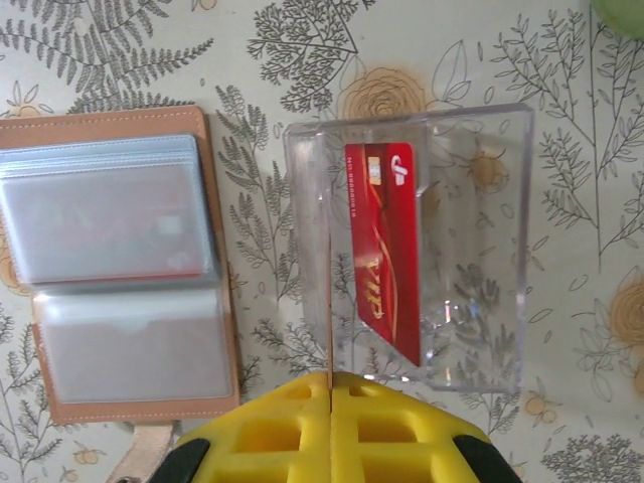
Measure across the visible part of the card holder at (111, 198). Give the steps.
True span ≈ 15.8 cm
Opposite edges: (100, 114), (134, 420)
Span in pixels = sqrt((134 - 100)^2 + (420 - 114)^2) = 308 px
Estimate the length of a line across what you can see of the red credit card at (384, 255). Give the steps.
True span ≈ 8.3 cm
Opposite edges: (378, 144), (390, 343)
Span in pixels = sqrt((390 - 378)^2 + (343 - 144)^2) = 199 px
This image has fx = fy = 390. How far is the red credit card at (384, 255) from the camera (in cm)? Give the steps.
Depth = focal length * true span / span in pixels = 390 * 8.3 / 199 = 16.3 cm
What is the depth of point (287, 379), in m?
0.217
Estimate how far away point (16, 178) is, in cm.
17.7
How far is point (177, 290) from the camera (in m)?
0.191
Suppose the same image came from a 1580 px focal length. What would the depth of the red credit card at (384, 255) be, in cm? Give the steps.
Depth = focal length * true span / span in pixels = 1580 * 8.3 / 199 = 65.9 cm
